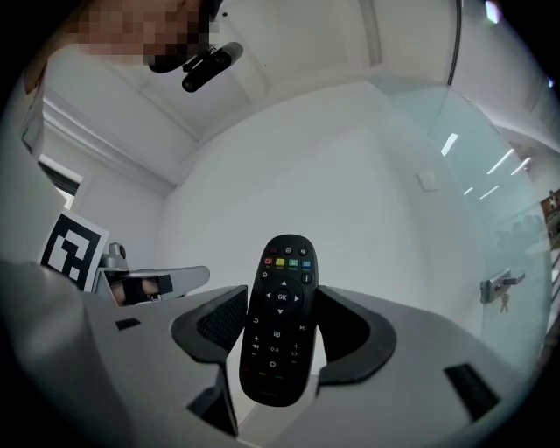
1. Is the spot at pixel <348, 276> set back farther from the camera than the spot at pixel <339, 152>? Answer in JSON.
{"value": false}
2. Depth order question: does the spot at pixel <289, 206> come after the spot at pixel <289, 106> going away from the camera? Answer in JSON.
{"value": false}
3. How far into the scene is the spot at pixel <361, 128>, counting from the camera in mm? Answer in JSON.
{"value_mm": 526}
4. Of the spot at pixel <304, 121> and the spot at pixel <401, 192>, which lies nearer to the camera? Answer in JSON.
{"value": "spot at pixel <401, 192>"}
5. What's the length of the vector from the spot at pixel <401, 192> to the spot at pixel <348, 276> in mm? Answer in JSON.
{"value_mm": 371}
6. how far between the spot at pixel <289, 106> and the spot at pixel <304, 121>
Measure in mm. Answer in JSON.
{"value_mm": 312}
